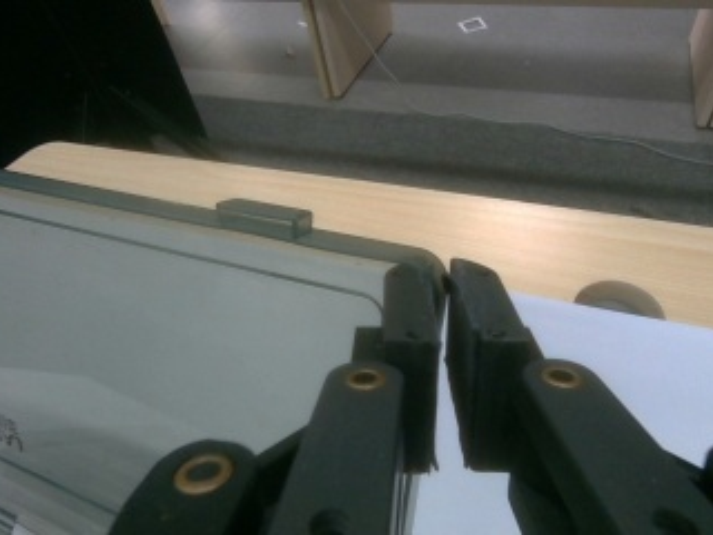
The picture puts point column 529, row 65 at a depth of 1.64 metres.
In camera coordinates, point column 286, row 70 has a depth of 1.85 metres.
Between point column 660, row 201 and point column 284, row 464, the one closer to the camera is point column 284, row 464.
Relative to the camera, point column 460, row 511 sits at a depth of 0.20 metres.
